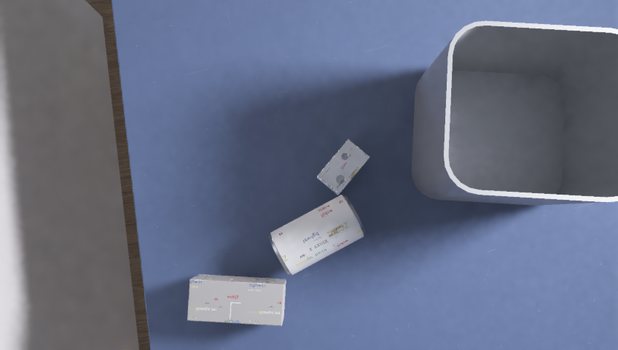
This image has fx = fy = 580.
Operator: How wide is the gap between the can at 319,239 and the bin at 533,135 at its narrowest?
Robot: about 99 millimeters
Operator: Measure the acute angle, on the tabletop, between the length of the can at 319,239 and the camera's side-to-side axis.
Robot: about 28°
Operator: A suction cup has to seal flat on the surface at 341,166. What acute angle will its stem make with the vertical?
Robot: about 0°
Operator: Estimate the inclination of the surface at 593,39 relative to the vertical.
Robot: about 0°
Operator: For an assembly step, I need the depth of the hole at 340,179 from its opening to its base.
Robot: about 4 millimeters
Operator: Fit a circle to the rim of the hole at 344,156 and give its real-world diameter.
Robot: about 10 millimeters
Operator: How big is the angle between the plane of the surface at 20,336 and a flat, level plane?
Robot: about 90°
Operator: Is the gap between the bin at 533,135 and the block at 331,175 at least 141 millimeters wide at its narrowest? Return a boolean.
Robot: false
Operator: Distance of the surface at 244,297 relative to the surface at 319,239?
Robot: about 126 millimeters
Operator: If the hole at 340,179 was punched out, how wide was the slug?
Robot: about 13 millimeters
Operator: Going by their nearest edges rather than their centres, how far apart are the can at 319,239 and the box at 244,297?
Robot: about 11 millimeters
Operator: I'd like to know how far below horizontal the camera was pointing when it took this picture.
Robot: about 86°
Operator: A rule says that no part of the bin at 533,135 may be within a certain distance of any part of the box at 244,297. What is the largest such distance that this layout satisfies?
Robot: about 232 millimeters
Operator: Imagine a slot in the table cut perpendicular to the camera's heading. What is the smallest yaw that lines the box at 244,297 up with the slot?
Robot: about 3°
